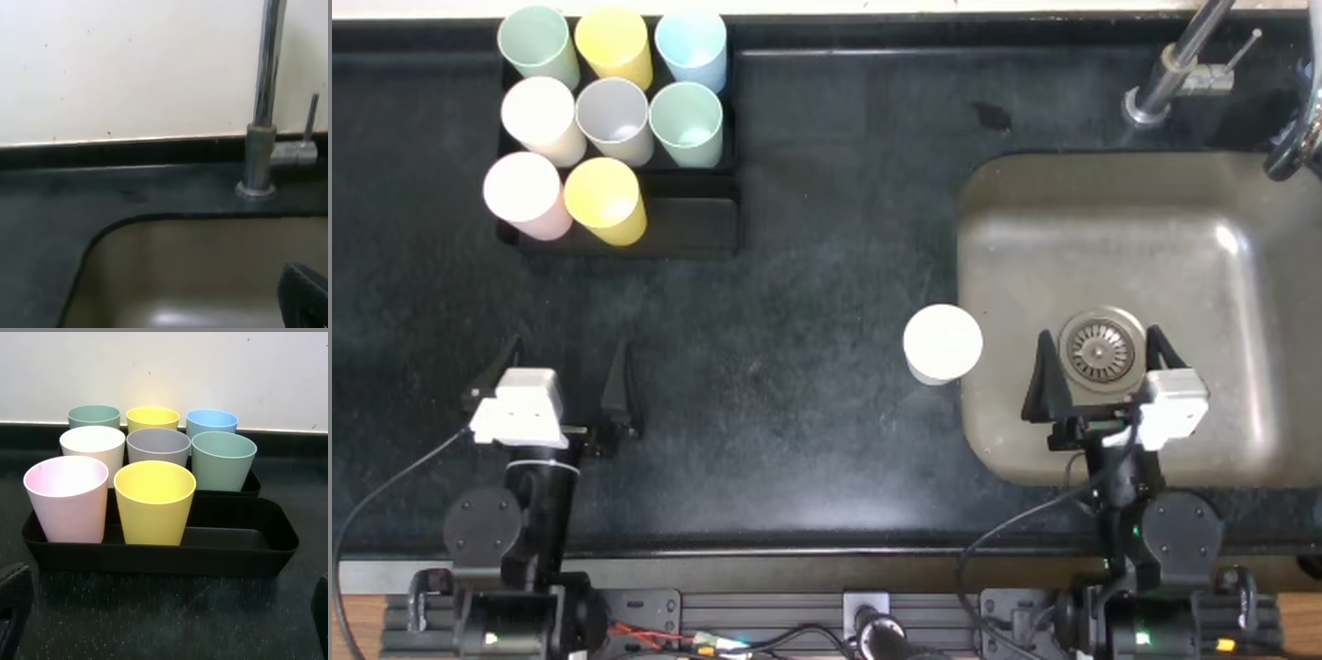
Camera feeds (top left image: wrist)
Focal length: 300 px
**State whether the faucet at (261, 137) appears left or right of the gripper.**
right

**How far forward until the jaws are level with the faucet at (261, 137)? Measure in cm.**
29.5

